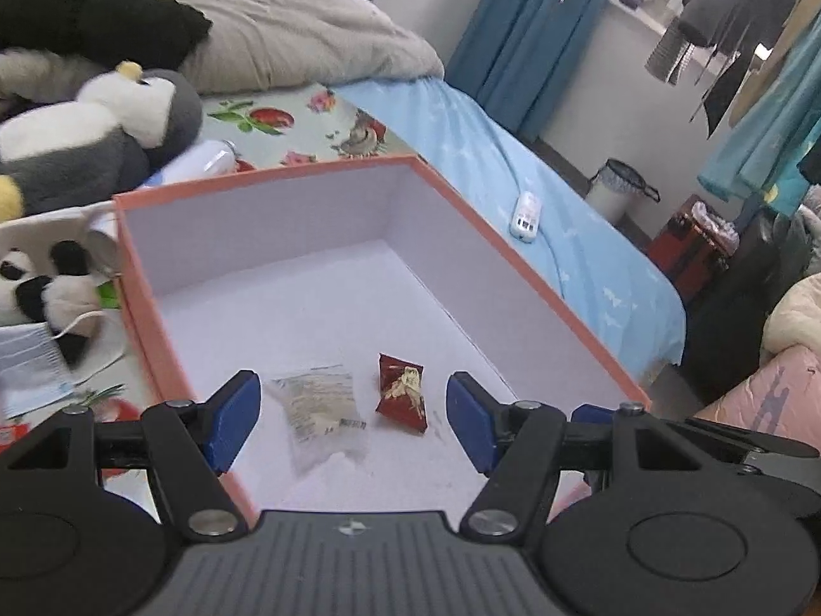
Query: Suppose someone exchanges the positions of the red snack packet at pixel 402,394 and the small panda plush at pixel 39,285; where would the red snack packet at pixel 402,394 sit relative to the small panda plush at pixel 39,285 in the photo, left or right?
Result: Left.
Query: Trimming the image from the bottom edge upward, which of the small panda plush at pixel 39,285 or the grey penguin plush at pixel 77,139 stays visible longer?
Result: The grey penguin plush.
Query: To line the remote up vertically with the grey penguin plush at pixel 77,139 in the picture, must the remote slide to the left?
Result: Yes.
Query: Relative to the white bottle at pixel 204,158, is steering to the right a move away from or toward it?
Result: Away from.
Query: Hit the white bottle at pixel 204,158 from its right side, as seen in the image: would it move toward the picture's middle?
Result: No.
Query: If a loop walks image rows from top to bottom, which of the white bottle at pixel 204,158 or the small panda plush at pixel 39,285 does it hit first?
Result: The white bottle.
